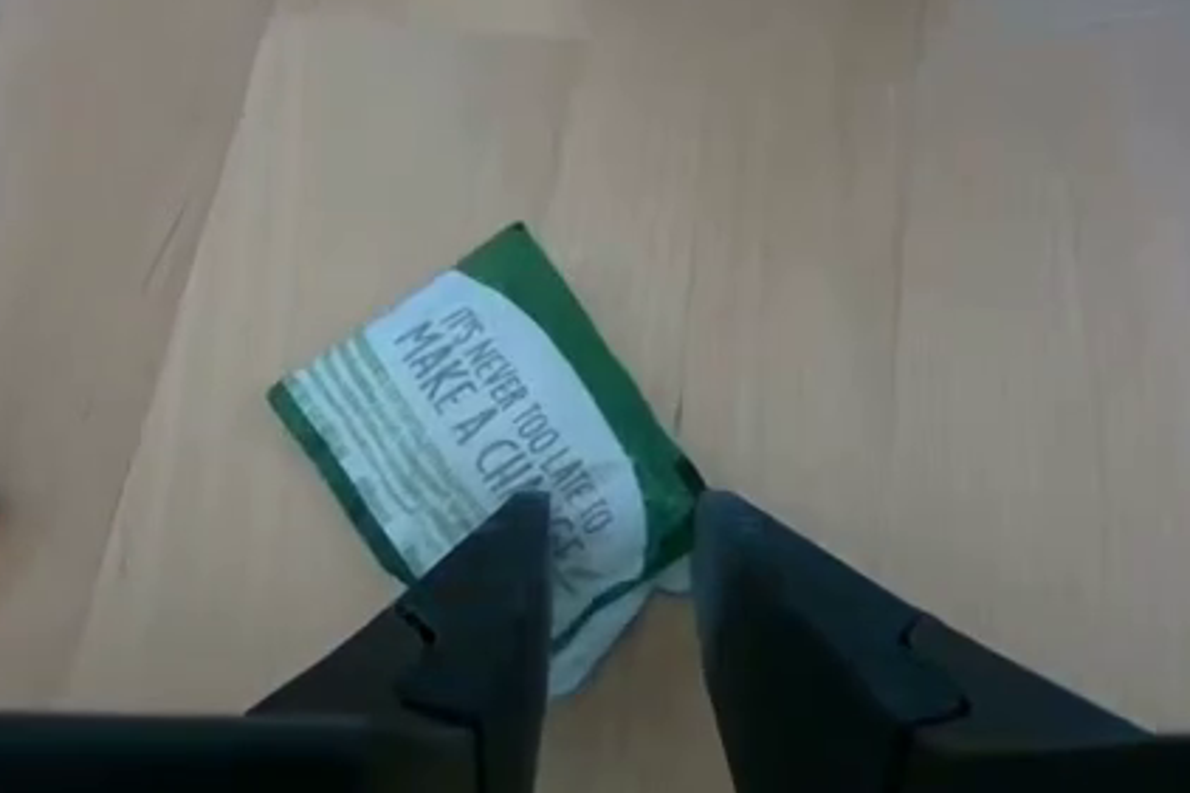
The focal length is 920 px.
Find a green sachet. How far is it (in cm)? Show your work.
Position in the image: (480, 447)
Opposite edges: (395, 311), (618, 636)
Size in pixels = √((618 - 395)² + (636 - 311)²) = 394 px
Real size ≈ 4.6 cm
Depth = focal length × real size / size in pixels = 920 × 4.6 / 394 = 10.7 cm
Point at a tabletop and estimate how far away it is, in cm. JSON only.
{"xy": [1013, 196], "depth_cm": 11.3}
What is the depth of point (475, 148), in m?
0.12
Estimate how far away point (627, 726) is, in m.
0.10
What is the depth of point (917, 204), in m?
0.11
